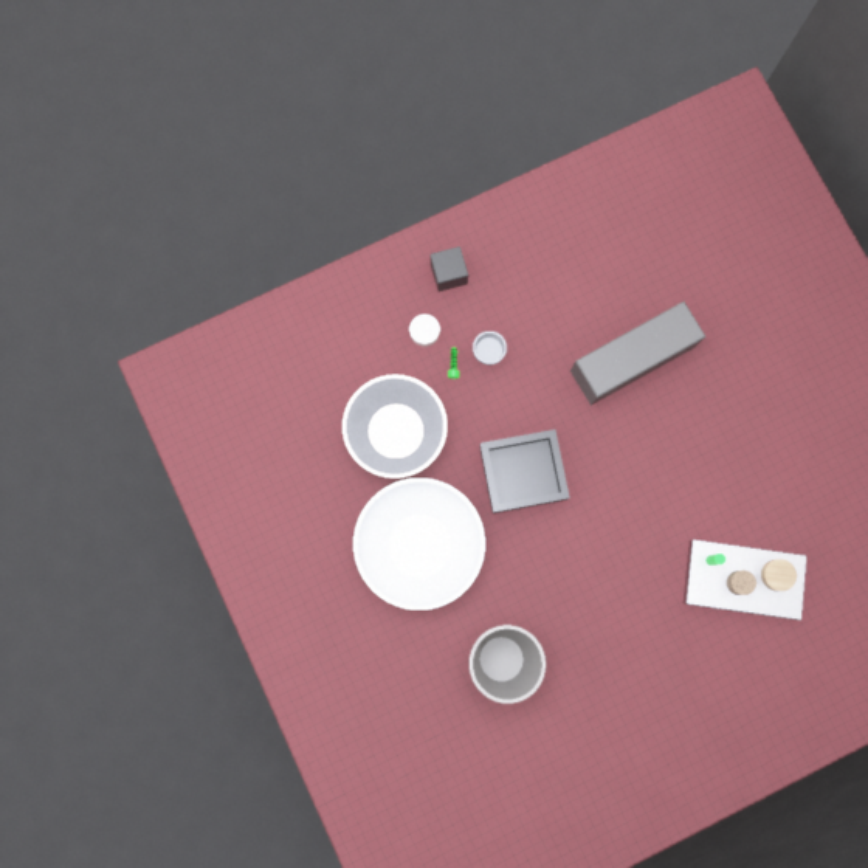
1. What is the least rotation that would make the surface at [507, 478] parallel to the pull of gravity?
90 degrees
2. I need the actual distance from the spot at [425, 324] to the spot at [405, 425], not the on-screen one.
4 inches
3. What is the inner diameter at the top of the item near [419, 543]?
5 inches
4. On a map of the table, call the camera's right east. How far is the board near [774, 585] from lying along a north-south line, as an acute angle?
81 degrees
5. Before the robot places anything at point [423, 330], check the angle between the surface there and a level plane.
1 degree
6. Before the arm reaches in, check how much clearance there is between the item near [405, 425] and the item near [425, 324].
2 inches
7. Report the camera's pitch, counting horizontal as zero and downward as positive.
81 degrees
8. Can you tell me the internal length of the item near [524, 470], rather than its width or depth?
3 inches
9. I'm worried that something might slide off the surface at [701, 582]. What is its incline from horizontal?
0 degrees
